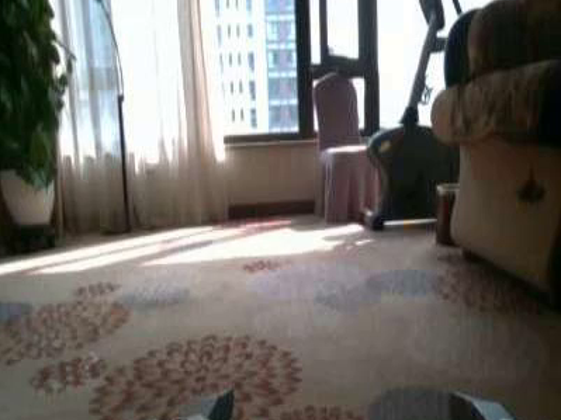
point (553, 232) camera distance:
154.4 cm
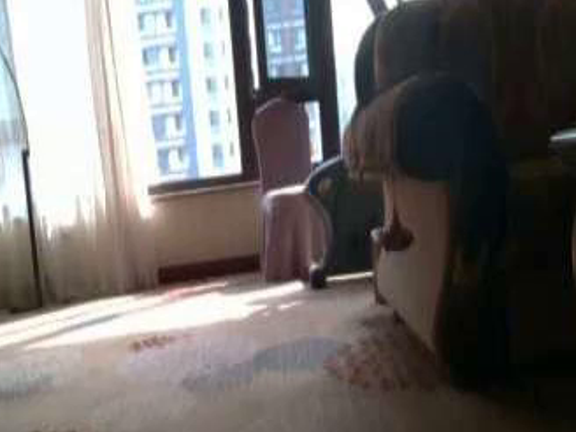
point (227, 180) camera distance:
418.3 cm
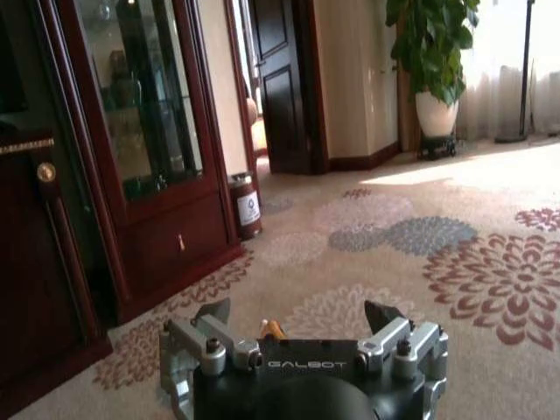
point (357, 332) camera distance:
79.8 cm
